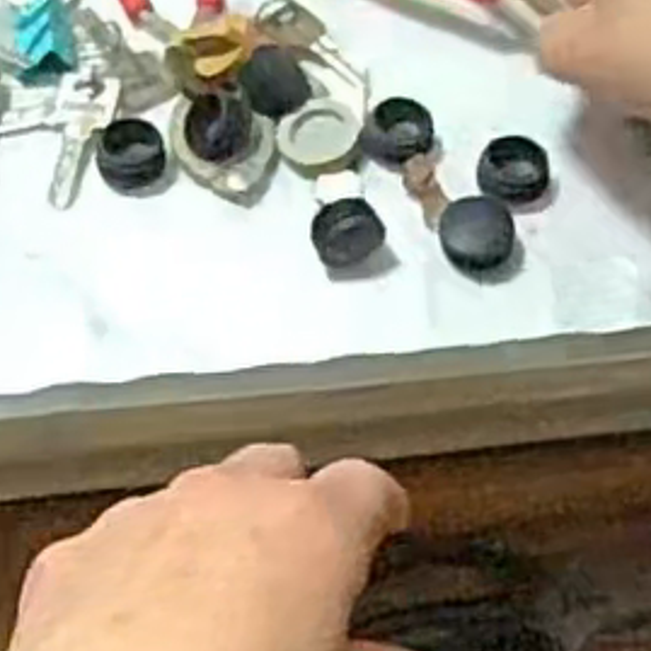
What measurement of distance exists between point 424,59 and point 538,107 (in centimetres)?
4.9

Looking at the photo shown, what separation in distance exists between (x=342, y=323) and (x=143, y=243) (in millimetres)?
75

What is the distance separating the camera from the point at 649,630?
692mm

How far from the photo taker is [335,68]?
0.525 metres

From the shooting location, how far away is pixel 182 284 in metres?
0.477

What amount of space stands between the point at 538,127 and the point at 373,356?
10.8cm

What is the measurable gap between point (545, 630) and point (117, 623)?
0.440 m

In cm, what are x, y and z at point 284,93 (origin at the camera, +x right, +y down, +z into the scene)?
(-1.5, -8.5, 51.2)

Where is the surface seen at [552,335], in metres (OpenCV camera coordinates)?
(0.073, 0.003, 0.467)

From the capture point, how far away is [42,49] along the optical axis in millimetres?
512

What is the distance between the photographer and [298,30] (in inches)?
20.76

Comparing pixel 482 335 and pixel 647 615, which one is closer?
pixel 482 335

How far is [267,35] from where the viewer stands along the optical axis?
0.524 meters

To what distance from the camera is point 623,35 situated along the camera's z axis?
1.396 ft

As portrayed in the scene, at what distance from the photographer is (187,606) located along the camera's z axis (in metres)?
0.285

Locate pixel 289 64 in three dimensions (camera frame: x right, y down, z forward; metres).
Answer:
(-0.013, -0.096, 0.516)

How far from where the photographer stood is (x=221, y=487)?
12.73 inches

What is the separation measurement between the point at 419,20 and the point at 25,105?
0.155m

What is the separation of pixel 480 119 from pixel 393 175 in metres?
0.041
